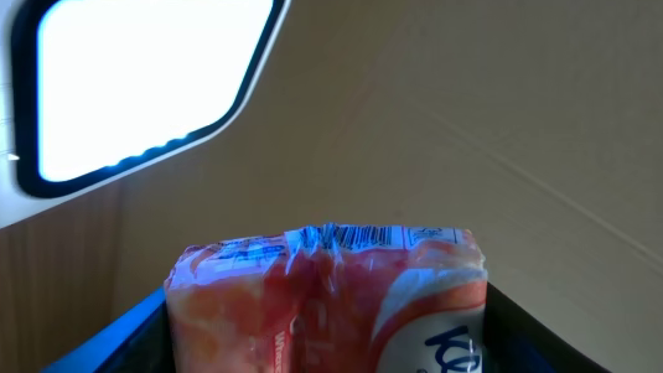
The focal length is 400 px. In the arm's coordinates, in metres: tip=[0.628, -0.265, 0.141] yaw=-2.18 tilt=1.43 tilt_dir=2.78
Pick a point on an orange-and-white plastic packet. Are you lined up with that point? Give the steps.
Orange-and-white plastic packet: pixel (329, 291)
Going straight down, the gripper lands at: (7, 120)
Error right in the picture: about 0.009 m
Error up in the picture: about 0.017 m (measured in the arm's xy plane; from this camera angle, the point appears below the landing spot)
Picture right, in the arm's axes = (cos(yaw), sin(yaw)) = (cos(-2.18), sin(-2.18)) = (-0.572, -0.820)
Picture up, in the arm's axes = (-sin(yaw), cos(yaw)) = (0.820, -0.572)
Move = error right * picture right + error up * picture up = 0.009 * (-0.572, -0.820) + 0.017 * (0.820, -0.572) = (0.009, -0.017) m
Goal = tip + move = (0.628, -0.265) + (0.009, -0.017) = (0.637, -0.282) m
Distance to move = sqrt(0.009^2 + (-0.017)^2) = 0.019 m
Lined up (within 0.02 m)? 0.019 < 0.02, so yes
